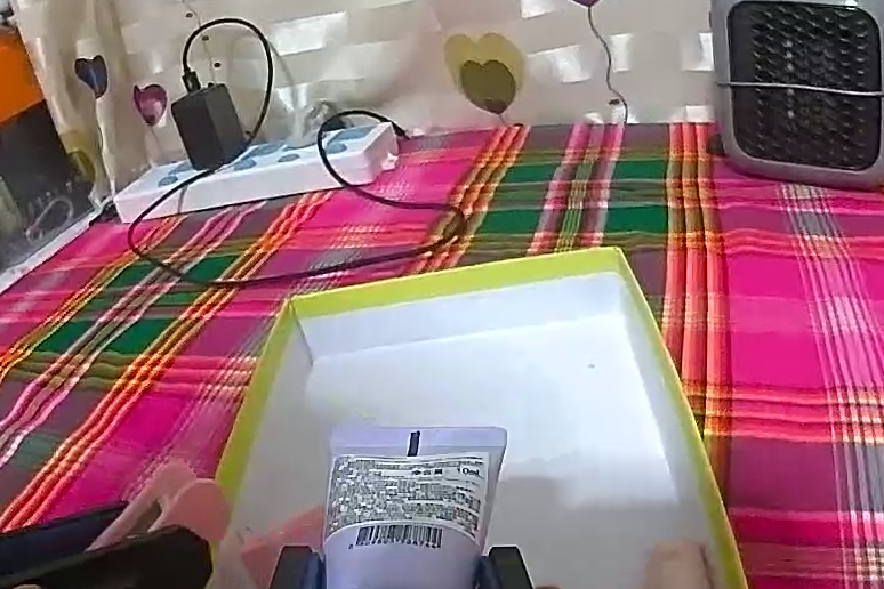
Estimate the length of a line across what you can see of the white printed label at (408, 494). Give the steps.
Real size ~ 3.0 cm
Edges: (328, 491), (484, 497)
Apparent size = sqrt((484 - 328)**2 + (497 - 491)**2) = 156 px
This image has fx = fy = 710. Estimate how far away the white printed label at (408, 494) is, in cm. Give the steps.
Distance = focal length * real size / apparent size = 710 * 3.0 / 156 = 13.7 cm
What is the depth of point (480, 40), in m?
0.50
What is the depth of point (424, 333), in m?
0.32
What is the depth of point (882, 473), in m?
0.20
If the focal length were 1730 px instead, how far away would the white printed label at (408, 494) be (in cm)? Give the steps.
Distance = focal length * real size / apparent size = 1730 * 3.0 / 156 = 33.3 cm
